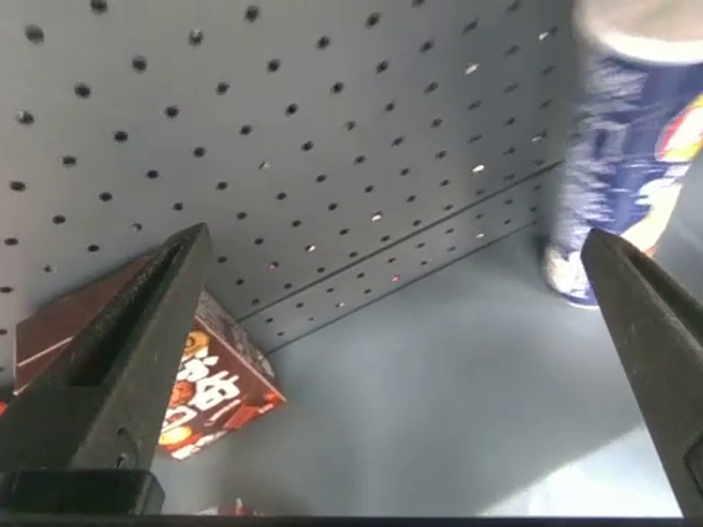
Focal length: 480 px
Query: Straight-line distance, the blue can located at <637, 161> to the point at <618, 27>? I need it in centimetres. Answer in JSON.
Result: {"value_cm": 6}
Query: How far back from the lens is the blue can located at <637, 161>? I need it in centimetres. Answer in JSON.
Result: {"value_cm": 22}
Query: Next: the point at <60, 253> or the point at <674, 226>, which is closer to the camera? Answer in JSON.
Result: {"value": "point at <60, 253>"}
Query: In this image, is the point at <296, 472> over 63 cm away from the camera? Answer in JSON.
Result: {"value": false}
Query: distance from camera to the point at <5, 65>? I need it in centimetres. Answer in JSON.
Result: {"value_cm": 18}
